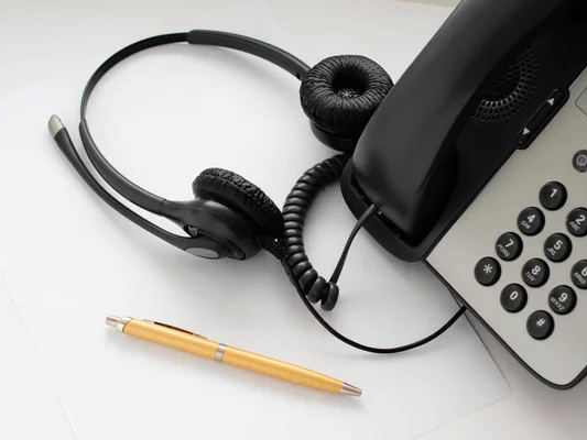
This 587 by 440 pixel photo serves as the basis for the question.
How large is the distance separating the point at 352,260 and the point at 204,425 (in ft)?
0.60

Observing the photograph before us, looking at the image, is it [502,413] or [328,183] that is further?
[328,183]

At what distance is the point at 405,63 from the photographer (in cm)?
72

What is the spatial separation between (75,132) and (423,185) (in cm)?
33

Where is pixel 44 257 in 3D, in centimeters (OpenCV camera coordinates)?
(-20, 3, 59)

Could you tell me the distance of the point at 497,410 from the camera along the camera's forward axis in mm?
537

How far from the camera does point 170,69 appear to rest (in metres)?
0.71

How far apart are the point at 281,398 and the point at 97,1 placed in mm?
453

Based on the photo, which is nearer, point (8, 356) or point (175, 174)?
point (8, 356)

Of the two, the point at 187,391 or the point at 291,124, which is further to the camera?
the point at 291,124

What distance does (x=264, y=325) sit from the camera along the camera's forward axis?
567 millimetres

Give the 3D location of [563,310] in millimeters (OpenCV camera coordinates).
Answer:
(191, 64, 516)

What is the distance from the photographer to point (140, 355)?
21.6 inches

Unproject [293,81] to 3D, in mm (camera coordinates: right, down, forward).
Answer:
(0, -134, 706)

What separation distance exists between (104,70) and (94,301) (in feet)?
0.79

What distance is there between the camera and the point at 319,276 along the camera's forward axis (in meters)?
0.58

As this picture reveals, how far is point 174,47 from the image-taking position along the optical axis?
0.72m

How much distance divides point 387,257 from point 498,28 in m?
0.21

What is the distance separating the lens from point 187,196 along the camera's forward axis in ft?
2.06

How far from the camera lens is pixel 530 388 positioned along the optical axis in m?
0.55

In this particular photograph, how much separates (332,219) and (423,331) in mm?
126
